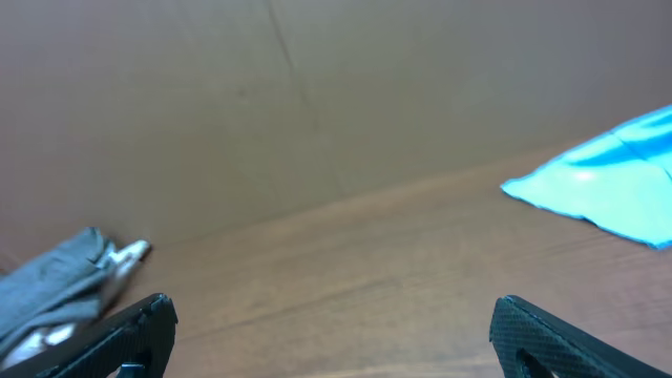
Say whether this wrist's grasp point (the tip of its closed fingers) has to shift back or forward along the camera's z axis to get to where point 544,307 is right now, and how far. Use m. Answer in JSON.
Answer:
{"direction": "forward", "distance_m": 0.208}

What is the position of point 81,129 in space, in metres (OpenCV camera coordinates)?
(-0.477, -0.110, 0.640)

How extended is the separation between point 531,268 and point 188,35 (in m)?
0.580

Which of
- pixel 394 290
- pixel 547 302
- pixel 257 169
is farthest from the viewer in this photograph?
pixel 257 169

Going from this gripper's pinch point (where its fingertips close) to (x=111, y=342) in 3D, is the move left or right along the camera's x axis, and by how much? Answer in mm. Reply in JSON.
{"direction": "left", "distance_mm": 45}

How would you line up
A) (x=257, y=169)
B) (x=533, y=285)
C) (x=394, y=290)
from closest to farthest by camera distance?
(x=533, y=285)
(x=394, y=290)
(x=257, y=169)

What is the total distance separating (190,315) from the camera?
48.1 cm

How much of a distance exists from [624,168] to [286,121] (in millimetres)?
492

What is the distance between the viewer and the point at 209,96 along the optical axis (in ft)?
1.931

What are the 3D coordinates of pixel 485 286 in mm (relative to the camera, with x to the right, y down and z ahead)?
(156, 101, 347)

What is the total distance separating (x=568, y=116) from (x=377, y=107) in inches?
12.13

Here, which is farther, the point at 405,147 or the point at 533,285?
the point at 405,147

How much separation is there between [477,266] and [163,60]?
0.568 metres

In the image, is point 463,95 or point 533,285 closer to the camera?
point 533,285

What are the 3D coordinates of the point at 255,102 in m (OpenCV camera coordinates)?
(-0.133, -0.147, 0.587)

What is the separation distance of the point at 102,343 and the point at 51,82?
0.734 m

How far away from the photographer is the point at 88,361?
6.3 centimetres

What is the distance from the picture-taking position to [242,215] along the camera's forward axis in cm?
69.5

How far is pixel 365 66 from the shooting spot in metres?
0.545

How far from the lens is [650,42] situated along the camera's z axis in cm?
49.2

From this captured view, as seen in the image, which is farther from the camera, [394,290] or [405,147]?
[405,147]

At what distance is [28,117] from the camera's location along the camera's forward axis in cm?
63.8

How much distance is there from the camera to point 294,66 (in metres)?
0.555

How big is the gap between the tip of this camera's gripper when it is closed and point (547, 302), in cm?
29.5

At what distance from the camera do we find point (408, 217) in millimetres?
517

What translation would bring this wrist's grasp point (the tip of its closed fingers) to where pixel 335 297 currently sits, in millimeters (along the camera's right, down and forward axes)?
(3, 98, 315)

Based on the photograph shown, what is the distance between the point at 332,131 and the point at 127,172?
1.385 feet
